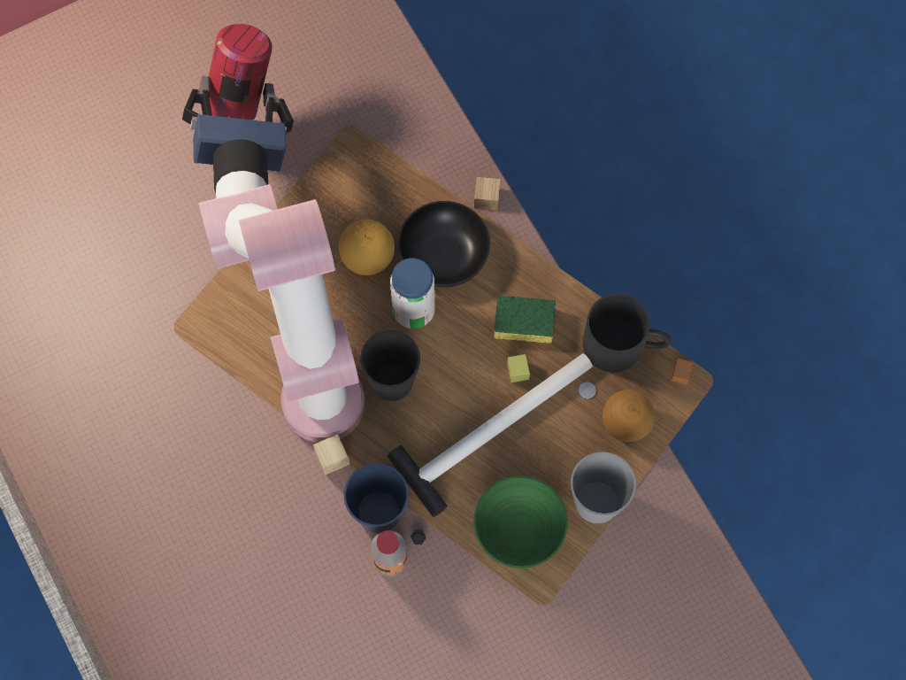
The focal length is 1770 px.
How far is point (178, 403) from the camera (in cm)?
259.3
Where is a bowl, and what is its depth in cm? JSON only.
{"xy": [446, 241], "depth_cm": 267.4}
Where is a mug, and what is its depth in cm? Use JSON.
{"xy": [618, 333], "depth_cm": 262.6}
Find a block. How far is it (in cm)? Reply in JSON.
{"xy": [682, 371], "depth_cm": 258.9}
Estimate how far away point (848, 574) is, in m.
3.33
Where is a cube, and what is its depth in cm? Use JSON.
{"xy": [487, 193], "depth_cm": 266.9}
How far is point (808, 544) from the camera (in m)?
3.34
